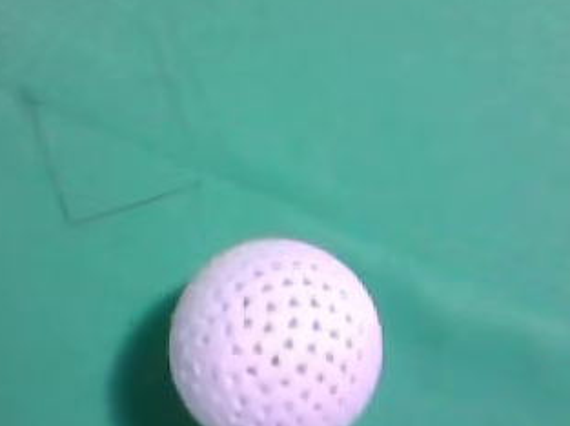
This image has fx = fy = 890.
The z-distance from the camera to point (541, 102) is 0.202 m.
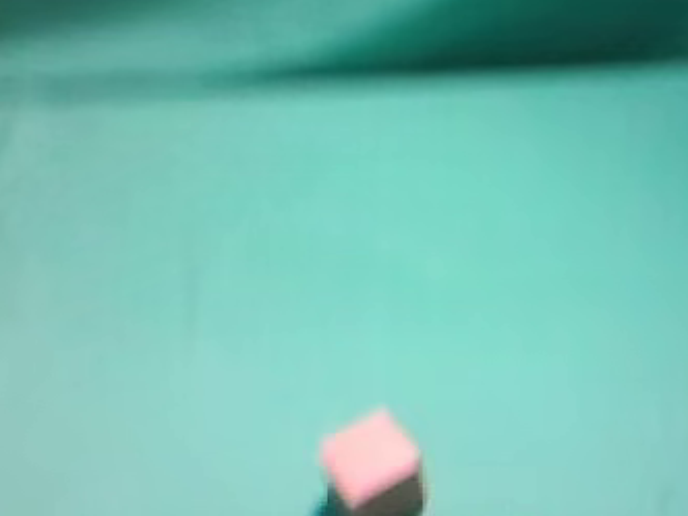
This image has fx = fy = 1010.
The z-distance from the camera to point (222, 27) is 0.663 m.
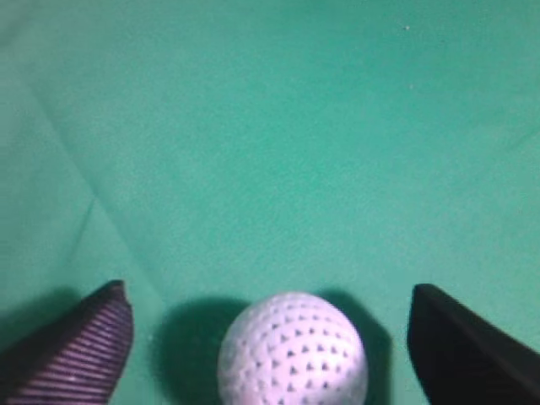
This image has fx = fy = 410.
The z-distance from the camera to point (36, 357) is 0.076 m.
